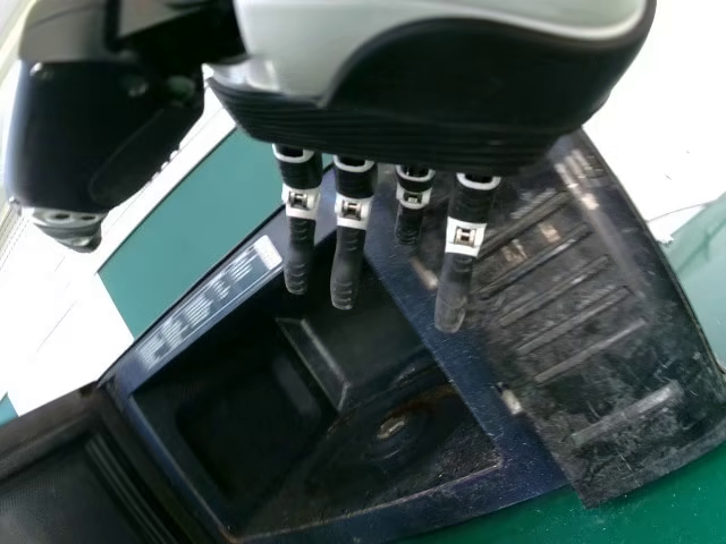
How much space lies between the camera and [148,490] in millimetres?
301

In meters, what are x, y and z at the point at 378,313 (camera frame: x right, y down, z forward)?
(-0.001, 0.091, 0.545)

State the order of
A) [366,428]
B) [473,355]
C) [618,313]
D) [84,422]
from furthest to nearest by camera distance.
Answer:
[366,428]
[84,422]
[473,355]
[618,313]

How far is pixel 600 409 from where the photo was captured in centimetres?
17.8

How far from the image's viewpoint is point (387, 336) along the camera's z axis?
0.547 meters

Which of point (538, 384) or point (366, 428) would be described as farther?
point (366, 428)

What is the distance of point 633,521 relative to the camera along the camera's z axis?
0.540 feet

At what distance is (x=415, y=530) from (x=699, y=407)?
0.701 feet

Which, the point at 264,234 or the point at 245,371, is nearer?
the point at 264,234

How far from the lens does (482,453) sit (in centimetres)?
26.2

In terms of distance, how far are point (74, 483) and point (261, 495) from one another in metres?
0.192

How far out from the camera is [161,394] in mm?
352

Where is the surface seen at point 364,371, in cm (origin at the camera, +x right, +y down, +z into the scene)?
(-2.0, 17.8, 56.8)

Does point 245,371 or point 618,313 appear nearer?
point 618,313

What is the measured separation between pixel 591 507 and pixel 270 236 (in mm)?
256

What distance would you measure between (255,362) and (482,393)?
1.074 ft

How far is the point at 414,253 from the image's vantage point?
23.1cm

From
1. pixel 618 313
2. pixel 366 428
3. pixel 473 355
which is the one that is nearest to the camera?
pixel 618 313

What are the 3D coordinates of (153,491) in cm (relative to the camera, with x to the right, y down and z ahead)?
(-20.6, 22.7, 30.4)

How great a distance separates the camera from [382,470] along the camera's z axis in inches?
12.84

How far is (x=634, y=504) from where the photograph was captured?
0.576 ft

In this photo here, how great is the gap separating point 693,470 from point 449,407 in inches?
9.49

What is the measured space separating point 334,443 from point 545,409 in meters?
0.321
